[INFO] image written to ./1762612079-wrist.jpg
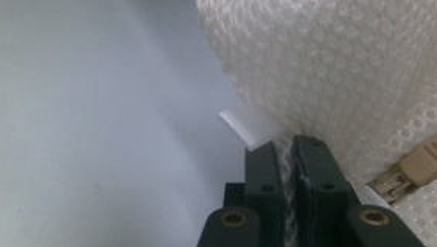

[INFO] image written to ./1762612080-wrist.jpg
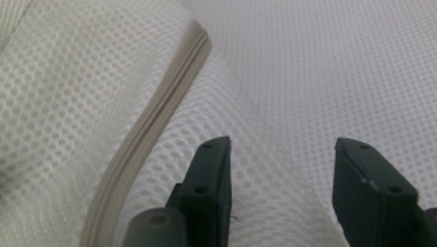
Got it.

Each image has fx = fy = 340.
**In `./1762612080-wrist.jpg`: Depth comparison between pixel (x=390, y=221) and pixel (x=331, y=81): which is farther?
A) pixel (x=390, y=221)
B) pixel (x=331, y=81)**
B

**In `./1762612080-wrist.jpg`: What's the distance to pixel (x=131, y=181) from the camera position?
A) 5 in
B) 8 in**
A

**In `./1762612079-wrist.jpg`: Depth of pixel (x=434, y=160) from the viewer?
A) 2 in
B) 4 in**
B

